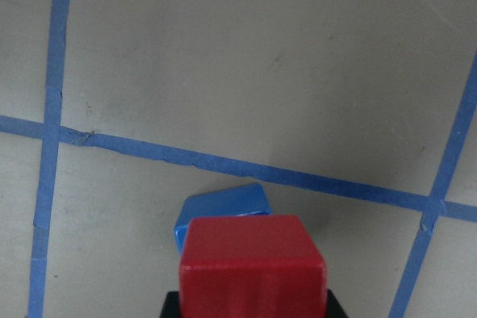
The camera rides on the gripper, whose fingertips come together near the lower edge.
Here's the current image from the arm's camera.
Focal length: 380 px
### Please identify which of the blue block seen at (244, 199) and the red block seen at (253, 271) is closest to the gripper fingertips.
the red block

